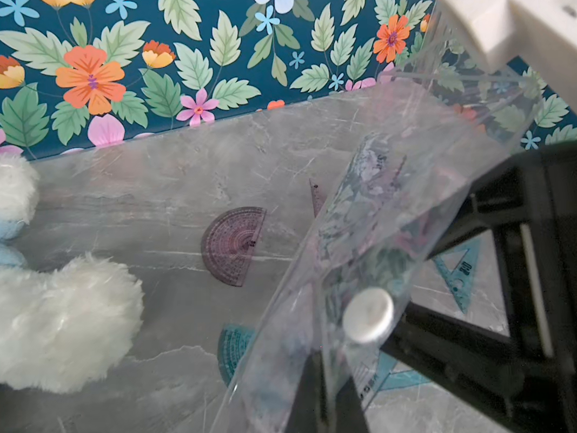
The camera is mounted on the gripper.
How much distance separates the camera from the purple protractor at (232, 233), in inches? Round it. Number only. 16
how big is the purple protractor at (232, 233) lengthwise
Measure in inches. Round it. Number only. 3
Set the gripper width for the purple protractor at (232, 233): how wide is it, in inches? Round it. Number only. 2
